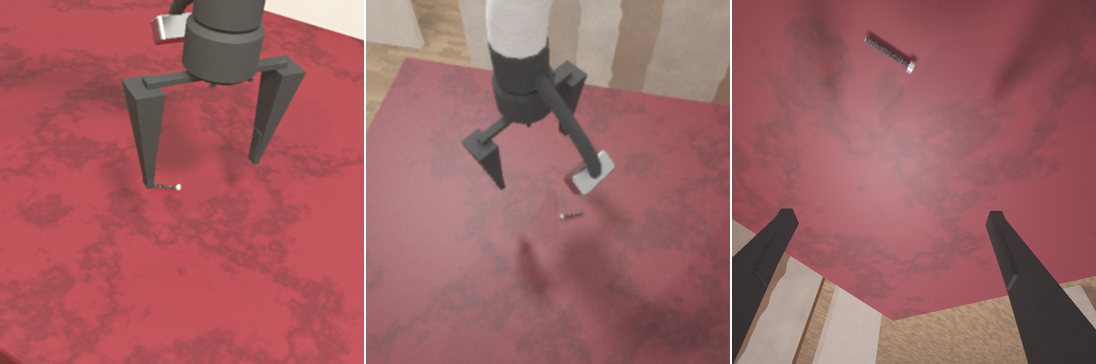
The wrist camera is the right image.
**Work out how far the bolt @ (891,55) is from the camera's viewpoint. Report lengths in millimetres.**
137 millimetres.

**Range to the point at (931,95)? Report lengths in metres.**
Its depth is about 0.156 metres.

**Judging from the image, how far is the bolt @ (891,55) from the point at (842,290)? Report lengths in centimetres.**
Approximately 143.0 centimetres.

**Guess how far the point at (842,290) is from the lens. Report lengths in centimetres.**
Roughly 130.6 centimetres from the viewpoint.

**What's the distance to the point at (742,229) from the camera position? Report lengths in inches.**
Maybe 19.3 inches.

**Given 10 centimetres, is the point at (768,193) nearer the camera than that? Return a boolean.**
false

